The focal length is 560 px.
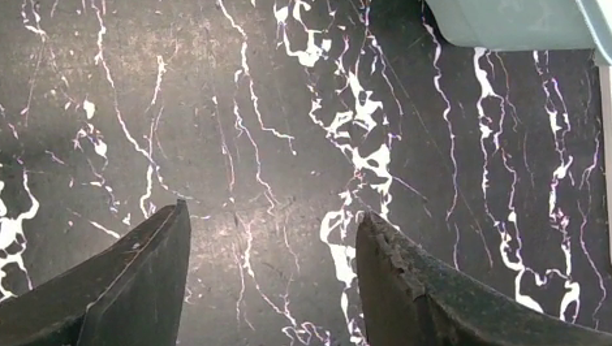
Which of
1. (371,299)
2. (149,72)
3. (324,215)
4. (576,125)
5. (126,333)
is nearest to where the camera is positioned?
(126,333)

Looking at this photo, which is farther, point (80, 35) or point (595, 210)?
point (595, 210)

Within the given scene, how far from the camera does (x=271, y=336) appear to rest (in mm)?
352

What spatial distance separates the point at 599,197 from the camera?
1.505ft

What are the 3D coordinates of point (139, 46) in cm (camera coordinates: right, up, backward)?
(-9.1, 7.0, -30.2)

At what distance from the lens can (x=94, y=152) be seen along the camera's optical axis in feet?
0.978

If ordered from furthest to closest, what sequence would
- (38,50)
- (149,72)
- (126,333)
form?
(149,72)
(38,50)
(126,333)

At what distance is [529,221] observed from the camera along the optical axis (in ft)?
1.413

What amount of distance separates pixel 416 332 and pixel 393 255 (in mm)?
25

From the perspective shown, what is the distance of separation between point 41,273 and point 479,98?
303 mm

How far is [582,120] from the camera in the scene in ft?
1.456

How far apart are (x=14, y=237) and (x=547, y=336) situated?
0.282m

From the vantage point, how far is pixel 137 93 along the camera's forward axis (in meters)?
0.304

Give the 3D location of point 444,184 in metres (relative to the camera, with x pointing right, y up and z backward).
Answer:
(0.095, -0.007, -0.395)

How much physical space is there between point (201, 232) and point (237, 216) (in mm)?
24

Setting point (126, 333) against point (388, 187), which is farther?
point (388, 187)

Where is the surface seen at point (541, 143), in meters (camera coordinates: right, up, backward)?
(0.175, 0.022, -0.428)

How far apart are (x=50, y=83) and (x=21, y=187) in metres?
0.056

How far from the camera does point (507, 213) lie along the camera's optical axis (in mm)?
421

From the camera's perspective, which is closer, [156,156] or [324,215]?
[156,156]

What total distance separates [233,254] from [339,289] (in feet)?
0.253

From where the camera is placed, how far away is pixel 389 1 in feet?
1.192

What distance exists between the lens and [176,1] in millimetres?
308
